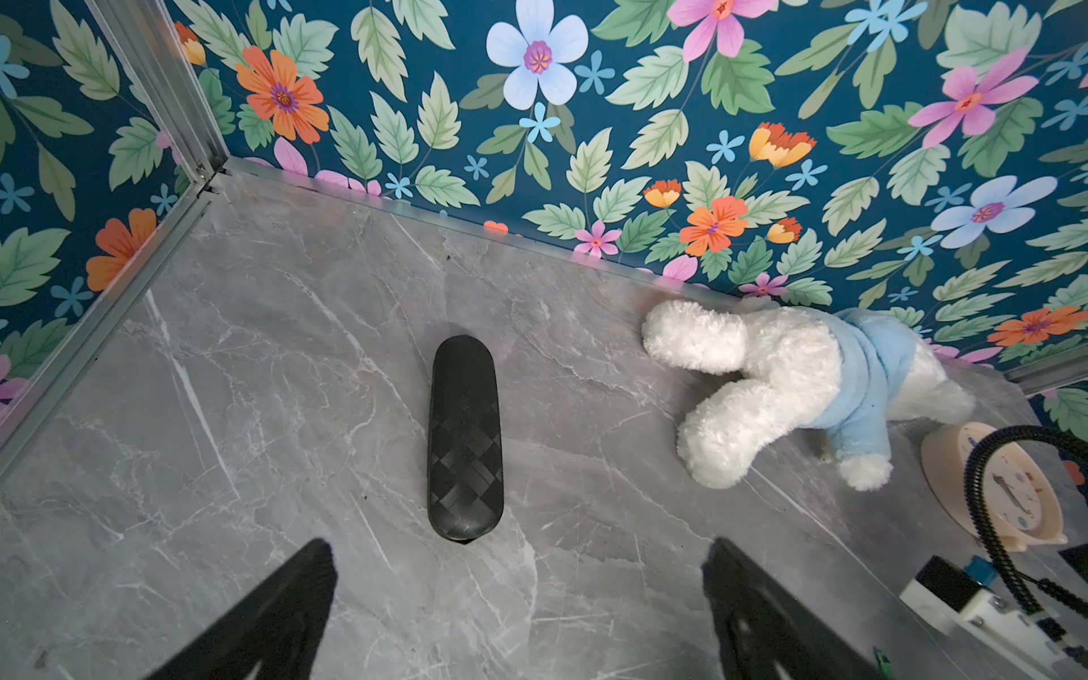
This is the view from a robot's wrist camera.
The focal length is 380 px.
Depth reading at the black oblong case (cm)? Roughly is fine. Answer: 31
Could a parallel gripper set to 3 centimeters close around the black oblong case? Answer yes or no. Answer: No.
